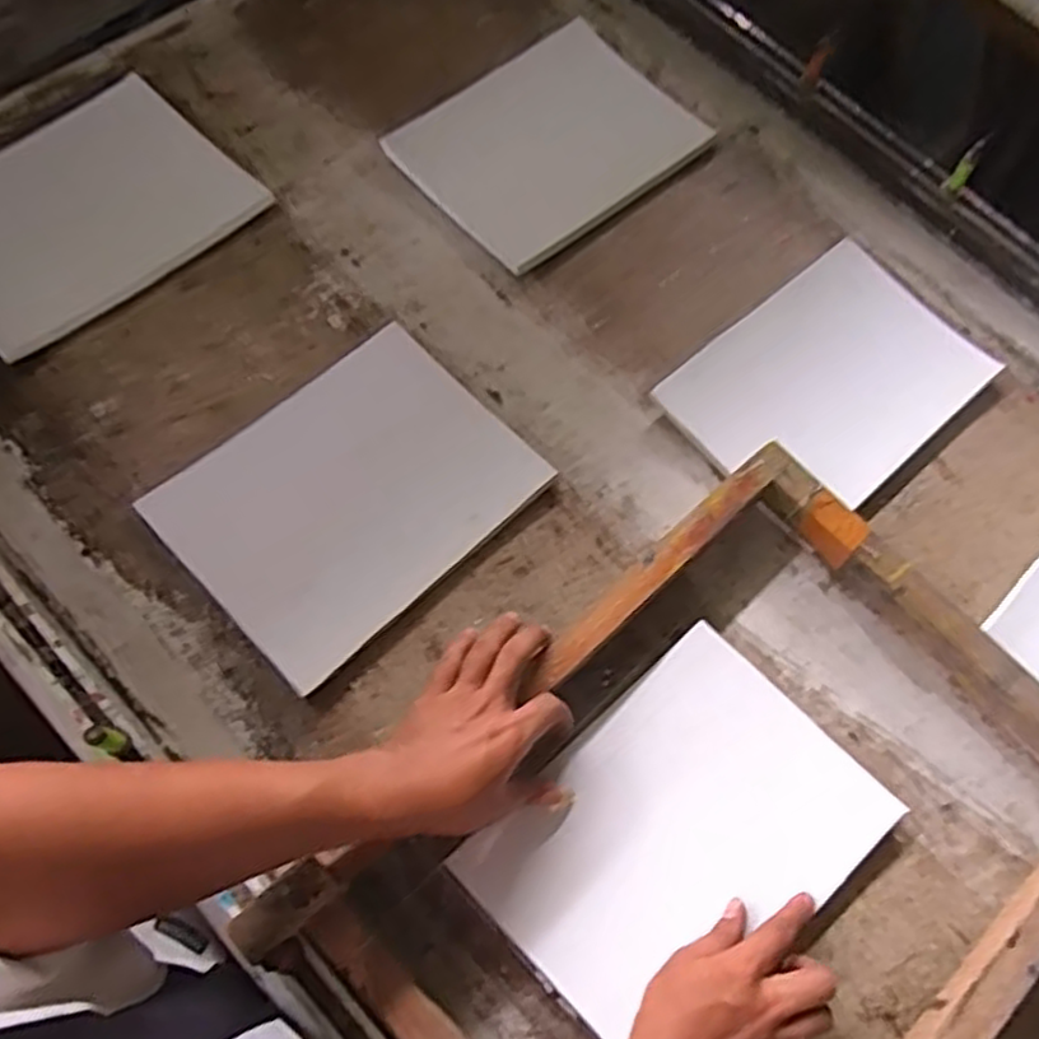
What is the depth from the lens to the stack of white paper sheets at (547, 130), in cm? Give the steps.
Opposite edges: (382, 141), (712, 130)
True size parallel to the image plane ≈ 33.1 cm
Size in pixels = √((712 - 382)² + (141 - 130)²) = 330 px
Focal length ≈ 840 px
Depth = focal length × true size / size in pixels = 840 × 33.1 / 330 = 84.3 cm
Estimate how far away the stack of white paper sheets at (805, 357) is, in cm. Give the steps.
Opposite edges: (727, 473), (912, 292)
True size parallel to the image plane ≈ 23.6 cm
Size in pixels = √((912 - 727)² + (473 - 292)²) = 259 px
Depth = focal length × true size / size in pixels = 840 × 23.6 / 259 = 76.5 cm
